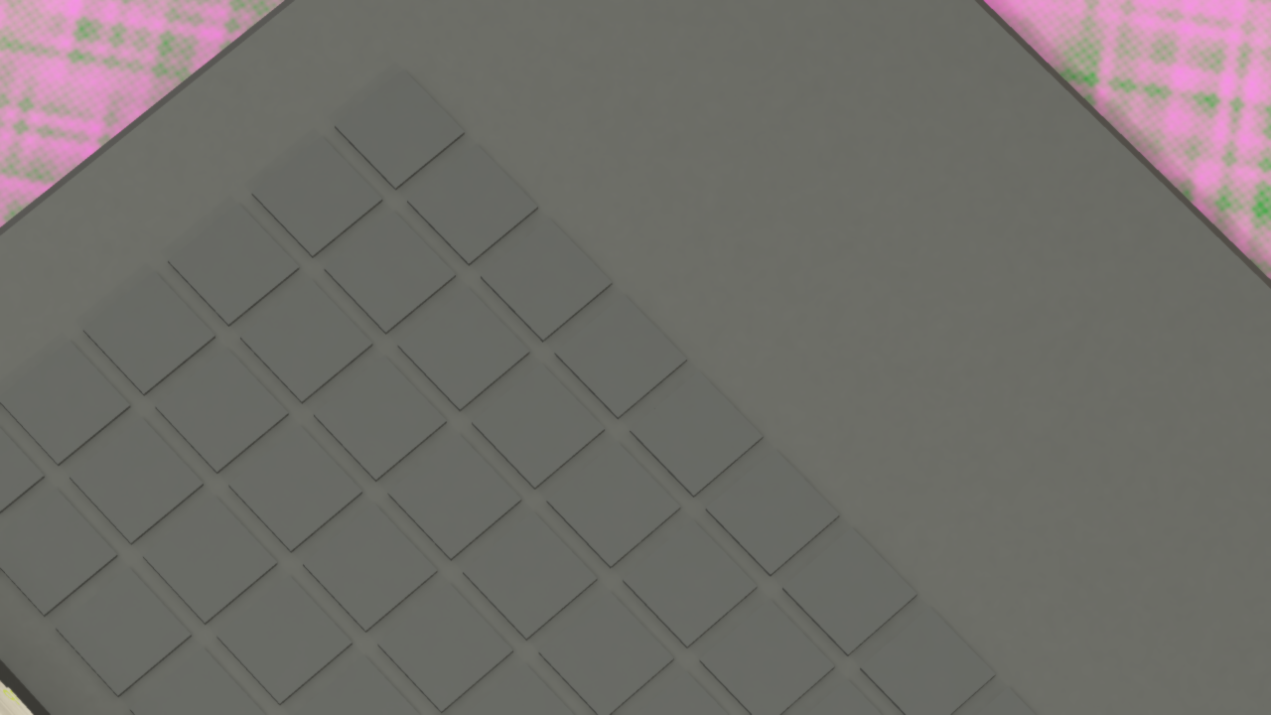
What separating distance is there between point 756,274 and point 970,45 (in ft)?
0.191

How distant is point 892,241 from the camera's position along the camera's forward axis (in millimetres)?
878

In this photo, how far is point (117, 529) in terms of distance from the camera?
85.5 cm

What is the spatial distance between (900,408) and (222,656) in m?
0.123

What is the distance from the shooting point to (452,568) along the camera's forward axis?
0.854 m

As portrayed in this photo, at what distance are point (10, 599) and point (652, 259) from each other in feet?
0.408

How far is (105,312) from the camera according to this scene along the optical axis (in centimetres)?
86.9

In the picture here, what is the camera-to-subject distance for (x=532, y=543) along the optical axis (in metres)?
0.855

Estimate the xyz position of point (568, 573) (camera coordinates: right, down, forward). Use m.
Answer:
(-0.011, 0.036, 0.853)

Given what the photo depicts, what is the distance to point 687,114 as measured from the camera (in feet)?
2.906

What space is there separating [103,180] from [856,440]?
138 millimetres

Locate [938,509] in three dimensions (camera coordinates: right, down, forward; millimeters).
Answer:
(51, 26, 860)

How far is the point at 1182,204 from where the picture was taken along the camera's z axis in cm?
88.2

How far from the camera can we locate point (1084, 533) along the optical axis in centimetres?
85.9

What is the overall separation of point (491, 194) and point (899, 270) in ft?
0.235

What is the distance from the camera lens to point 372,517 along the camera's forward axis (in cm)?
85.6

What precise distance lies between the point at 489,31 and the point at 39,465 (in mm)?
111

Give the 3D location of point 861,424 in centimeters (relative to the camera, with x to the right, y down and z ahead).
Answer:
(3.8, 1.1, 86.5)
